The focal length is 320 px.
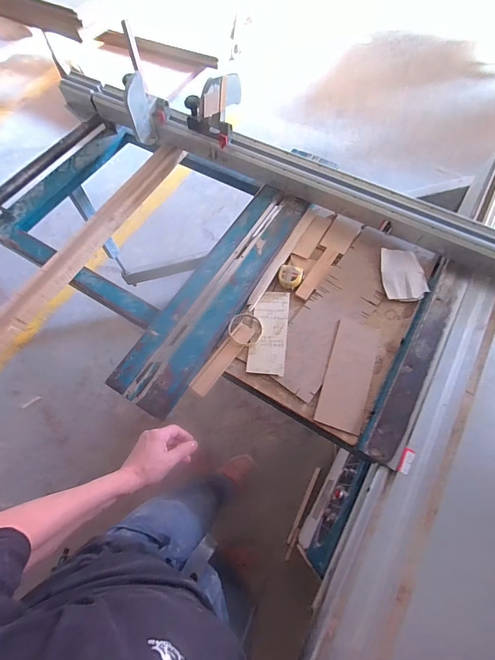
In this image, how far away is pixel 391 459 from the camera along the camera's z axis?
59.6 cm

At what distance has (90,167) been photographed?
1.004 meters

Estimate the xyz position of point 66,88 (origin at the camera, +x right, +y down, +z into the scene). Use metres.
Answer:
(-0.574, -0.768, 1.018)

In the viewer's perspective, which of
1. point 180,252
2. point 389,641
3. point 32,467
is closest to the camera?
point 389,641

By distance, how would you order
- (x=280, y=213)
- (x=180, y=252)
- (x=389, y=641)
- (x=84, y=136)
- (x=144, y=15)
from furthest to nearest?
(x=144, y=15) → (x=180, y=252) → (x=84, y=136) → (x=280, y=213) → (x=389, y=641)

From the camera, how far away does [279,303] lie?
0.759 metres

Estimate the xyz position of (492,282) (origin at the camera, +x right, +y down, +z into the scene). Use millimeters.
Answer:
(563, -109, 735)

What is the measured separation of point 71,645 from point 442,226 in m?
0.895

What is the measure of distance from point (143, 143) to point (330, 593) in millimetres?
1129

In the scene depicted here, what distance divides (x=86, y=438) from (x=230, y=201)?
1.500 metres

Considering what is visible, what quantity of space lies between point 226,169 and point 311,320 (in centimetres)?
51.8

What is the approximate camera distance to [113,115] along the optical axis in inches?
40.16

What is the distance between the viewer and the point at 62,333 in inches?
57.23

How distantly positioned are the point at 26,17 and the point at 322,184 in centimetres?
189.2

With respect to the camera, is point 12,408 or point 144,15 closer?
point 12,408

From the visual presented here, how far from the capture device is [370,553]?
537 mm

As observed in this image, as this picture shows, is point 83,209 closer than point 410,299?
No

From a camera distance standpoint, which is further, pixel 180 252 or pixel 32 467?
pixel 180 252

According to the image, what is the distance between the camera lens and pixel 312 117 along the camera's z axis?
2159 millimetres

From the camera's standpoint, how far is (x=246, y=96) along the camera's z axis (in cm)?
205.7

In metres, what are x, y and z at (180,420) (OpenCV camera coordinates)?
(-0.258, 0.350, 1.237)

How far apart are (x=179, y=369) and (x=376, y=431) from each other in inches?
16.20

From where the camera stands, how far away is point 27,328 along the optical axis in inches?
56.44
